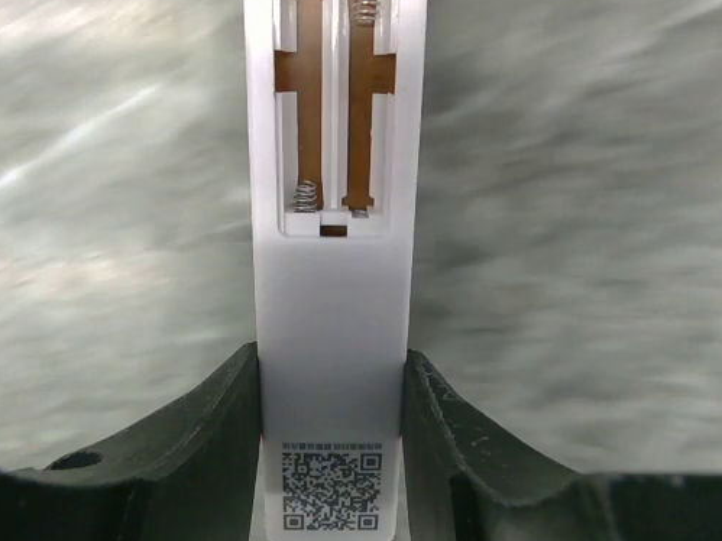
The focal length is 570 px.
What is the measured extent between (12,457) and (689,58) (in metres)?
0.241

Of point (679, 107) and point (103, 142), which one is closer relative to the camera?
point (103, 142)

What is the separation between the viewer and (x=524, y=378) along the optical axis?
19.6 cm

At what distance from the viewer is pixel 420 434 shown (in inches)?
3.79

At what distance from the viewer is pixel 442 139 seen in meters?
0.166

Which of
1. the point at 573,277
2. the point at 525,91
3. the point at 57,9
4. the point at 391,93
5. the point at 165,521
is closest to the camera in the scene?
the point at 165,521

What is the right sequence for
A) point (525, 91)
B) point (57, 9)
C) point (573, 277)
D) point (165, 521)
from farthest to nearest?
point (573, 277), point (525, 91), point (57, 9), point (165, 521)

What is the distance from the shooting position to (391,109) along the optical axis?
116 millimetres

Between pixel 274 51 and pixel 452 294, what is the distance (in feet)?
0.321

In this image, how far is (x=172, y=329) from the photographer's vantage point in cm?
16.9

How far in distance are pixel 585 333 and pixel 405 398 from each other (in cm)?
9.7

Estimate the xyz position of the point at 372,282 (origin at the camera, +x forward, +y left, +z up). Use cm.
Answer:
(12.5, -0.3, -0.3)

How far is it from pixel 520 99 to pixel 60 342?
152 mm

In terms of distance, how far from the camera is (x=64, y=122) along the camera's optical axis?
0.148 metres

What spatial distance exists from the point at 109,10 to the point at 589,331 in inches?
6.83

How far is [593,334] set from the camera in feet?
0.639

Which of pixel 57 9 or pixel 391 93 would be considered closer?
pixel 391 93

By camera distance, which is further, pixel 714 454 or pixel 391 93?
pixel 714 454

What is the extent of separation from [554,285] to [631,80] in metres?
0.066

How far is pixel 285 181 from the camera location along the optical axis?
0.121m

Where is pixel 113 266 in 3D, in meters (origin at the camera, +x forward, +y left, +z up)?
(0.161, 0.070, 0.001)

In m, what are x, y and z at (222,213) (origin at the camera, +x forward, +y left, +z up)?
(0.162, 0.039, 0.016)

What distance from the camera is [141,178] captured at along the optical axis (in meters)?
0.155
